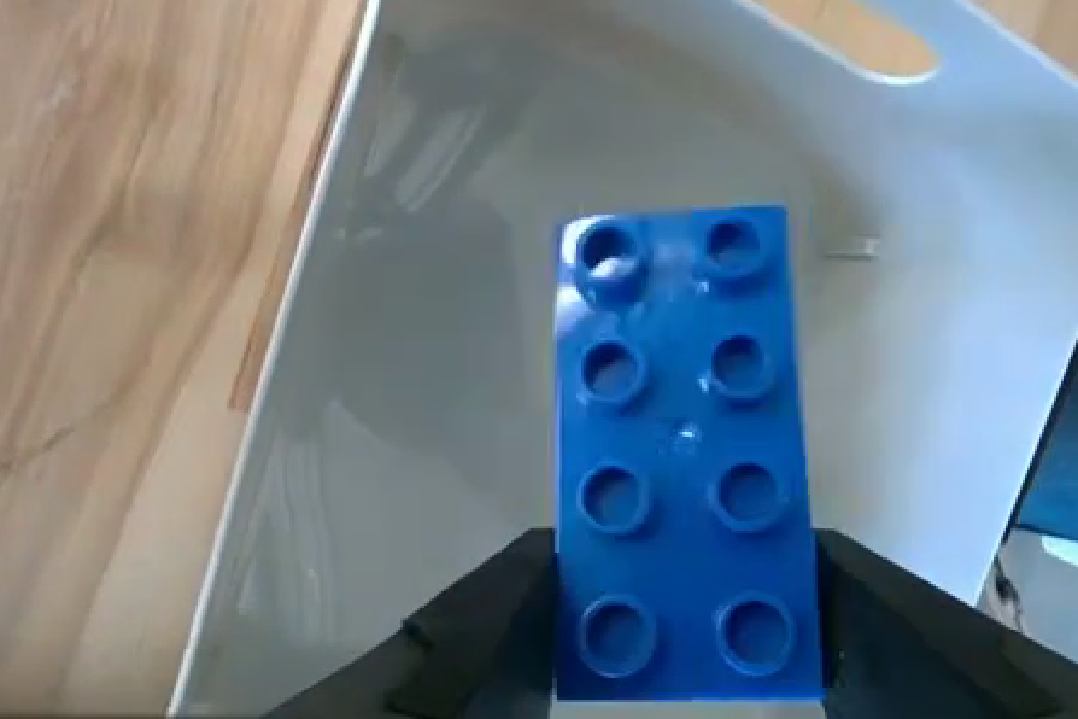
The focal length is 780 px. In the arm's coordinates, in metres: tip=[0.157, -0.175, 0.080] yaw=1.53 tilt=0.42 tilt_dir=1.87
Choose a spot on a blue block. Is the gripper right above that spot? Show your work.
Blue block: pixel (688, 611)
Going straight down, the gripper lands at: (692, 570)
Gap right in the image ~ -0.008 m
Gap up in the image ~ 0.002 m
Image right, in the arm's axes = (cos(yaw), sin(yaw)) = (cos(1.53), sin(1.53)) = (0.041, 0.999)
Image up, in the arm's axes = (-sin(yaw), cos(yaw)) = (-0.999, 0.041)
Move = gap right * image right + gap up * image up = -0.008 * (0.041, 0.999) + 0.002 * (-0.999, 0.041) = (-0.002, -0.008) m
Goal = tip + move = (0.157, -0.175) + (-0.002, -0.008) = (0.155, -0.183) m
Length of the move = sqrt((-0.002)**2 + (-0.008)**2) = 0.008 m
Lined up (within 0.02 m)? 0.008 < 0.02, so yes
